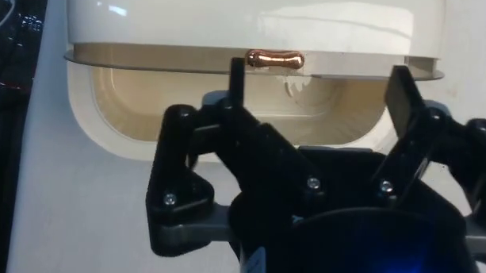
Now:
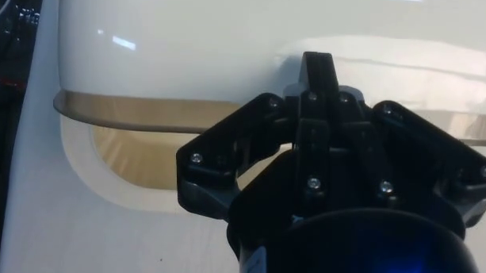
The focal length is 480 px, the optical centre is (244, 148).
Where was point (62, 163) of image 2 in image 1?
[67, 135]
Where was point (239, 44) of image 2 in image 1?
[206, 4]
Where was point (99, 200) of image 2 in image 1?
[100, 168]
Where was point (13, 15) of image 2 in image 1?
[17, 23]
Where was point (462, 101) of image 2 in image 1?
[382, 49]
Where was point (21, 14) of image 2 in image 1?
[23, 22]
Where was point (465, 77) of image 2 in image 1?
[383, 29]
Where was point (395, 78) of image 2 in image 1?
[328, 31]
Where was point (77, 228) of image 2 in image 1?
[81, 193]
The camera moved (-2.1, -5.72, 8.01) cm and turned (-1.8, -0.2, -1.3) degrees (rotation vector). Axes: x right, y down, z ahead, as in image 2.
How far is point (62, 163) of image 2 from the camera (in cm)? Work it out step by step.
Match in image 1: (67, 135)
Lens distortion: small
Without the rotation = (67, 135) rotated by (1.8, 0.2, 1.3) degrees = (69, 116)
Disparity in y = 116 - 163 = -47 px
Pixels from centre = 116 - 148 = -32 px
Depth = (focal length * move down - pixels from centre * move ahead) / disparity = (480 * (-5.72) - (-32) * 8.01) / (-47) = (-2745.6 - (-256.32)) / (-47) = -2489.28 / (-47) = 53.0 cm
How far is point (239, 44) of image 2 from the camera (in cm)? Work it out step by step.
Match in image 1: (206, 4)
Lens distortion: small
Without the rotation = (206, 4) rotated by (1.8, 0.2, 1.3) degrees = (211, -13)
Disparity in y = -13 - 44 = -57 px
Pixels from centre = -13 - 148 = -161 px
Depth = (focal length * move down - pixels from centre * move ahead) / disparity = (480 * (-5.72) - (-161) * 8.01) / (-57) = (-2745.6 - (-1289.61)) / (-57) = -1455.99 / (-57) = 25.5 cm
